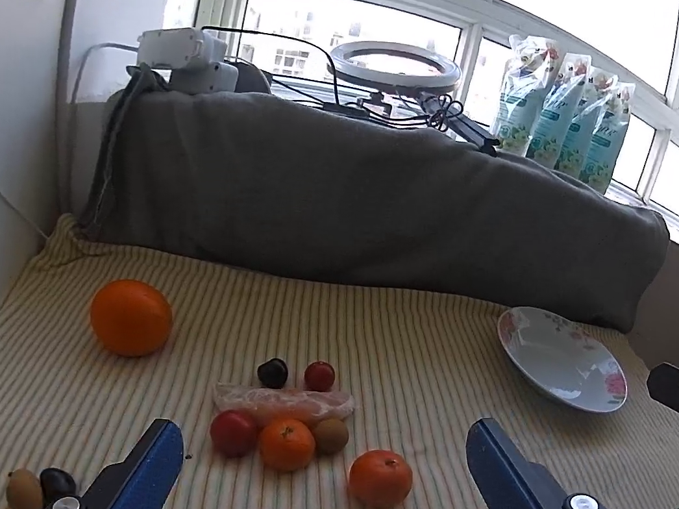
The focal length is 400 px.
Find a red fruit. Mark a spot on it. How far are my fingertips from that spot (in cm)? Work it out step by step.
Where the fingertips would meet: at (324, 417), depth ≈ 13.1 cm
Red fruit: at (234, 428), depth ≈ 25.1 cm
Forward = object depth - fingertip depth = 25.1 - 13.1 = 12.0 cm
Right of the fingertips ≈ -6.0 cm
Down from the fingertips ≈ 4.1 cm
Distance = √(forward² + right² + down²) = √(12.0² + (-6.0)² + 4.1²) = 14.0 cm
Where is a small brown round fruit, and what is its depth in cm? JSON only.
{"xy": [331, 432], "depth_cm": 27.0}
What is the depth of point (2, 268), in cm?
31.1
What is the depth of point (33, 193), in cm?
34.1
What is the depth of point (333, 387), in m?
0.331
